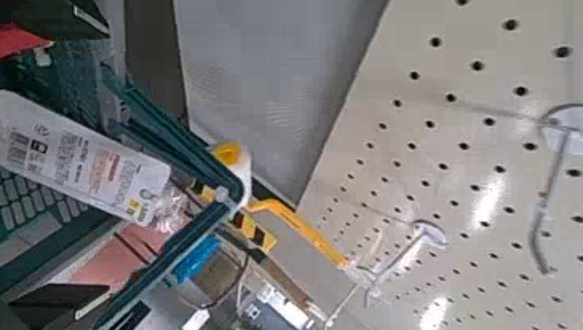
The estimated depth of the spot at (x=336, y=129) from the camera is 13.2 inches.
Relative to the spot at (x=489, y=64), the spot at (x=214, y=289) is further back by 84.6 inches.
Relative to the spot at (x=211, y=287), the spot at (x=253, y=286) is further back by 105.1 inches.
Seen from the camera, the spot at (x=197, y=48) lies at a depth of 17.8 inches.
